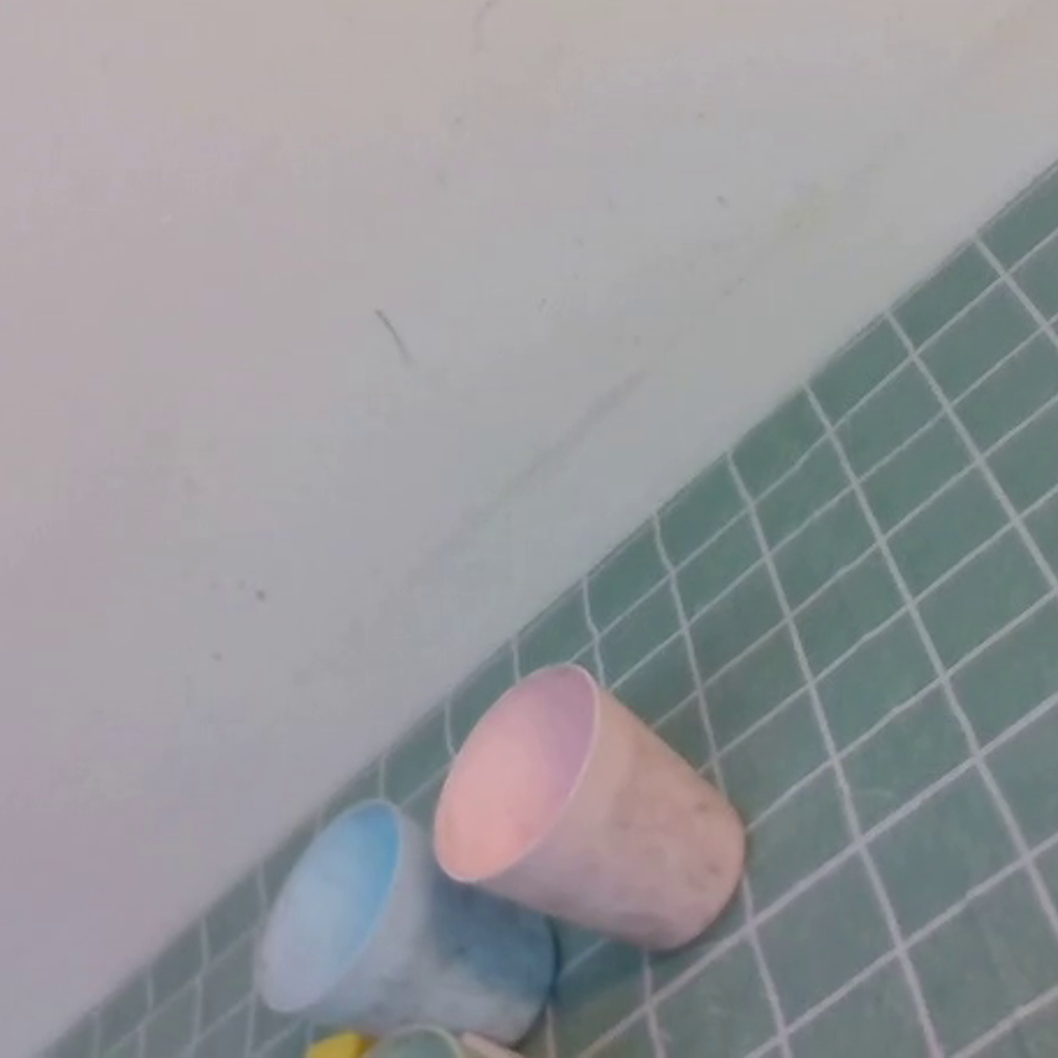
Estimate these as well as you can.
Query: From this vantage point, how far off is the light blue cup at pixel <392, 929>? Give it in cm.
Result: 45.1 cm
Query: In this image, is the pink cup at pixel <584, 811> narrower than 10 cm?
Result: Yes
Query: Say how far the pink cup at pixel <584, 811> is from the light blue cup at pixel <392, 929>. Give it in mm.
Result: 87 mm
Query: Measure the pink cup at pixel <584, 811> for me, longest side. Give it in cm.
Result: 10.4 cm
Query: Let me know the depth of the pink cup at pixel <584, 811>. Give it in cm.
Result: 41.5 cm
